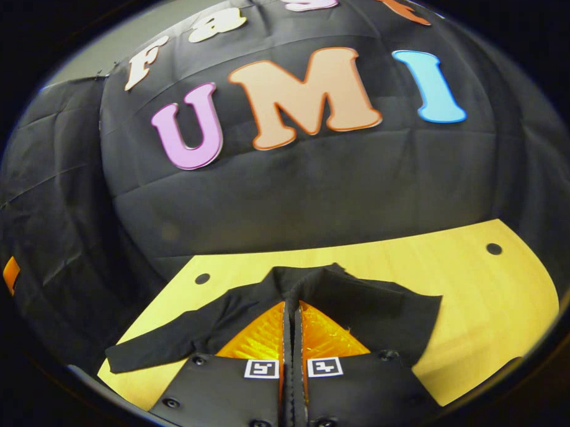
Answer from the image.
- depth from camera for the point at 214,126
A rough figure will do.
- 51cm
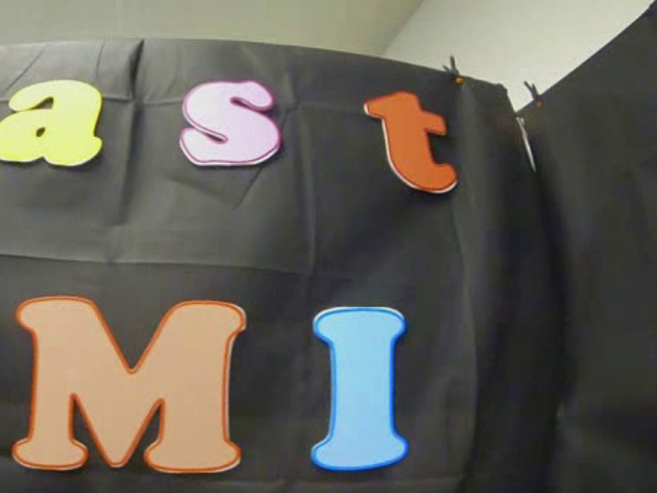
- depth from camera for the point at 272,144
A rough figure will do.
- 90cm
